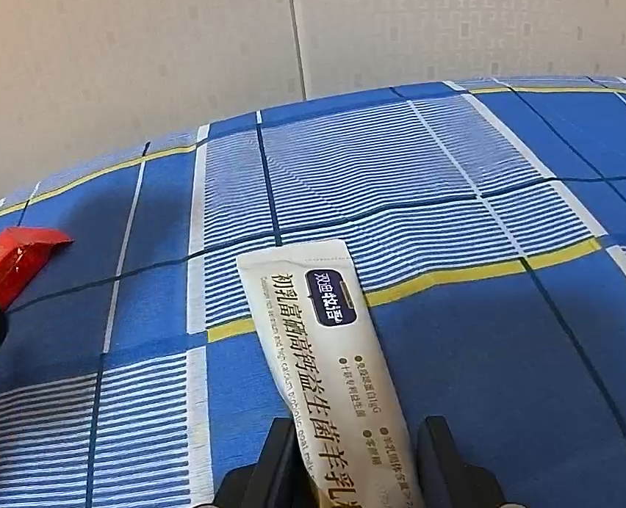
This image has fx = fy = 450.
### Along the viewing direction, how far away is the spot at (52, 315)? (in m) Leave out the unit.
0.216

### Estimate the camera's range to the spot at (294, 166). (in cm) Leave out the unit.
27.8

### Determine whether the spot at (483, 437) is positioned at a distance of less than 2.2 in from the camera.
No

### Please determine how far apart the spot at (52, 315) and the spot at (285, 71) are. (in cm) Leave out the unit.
27.7

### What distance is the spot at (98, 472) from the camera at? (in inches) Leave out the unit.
5.8

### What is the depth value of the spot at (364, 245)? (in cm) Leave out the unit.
21.2

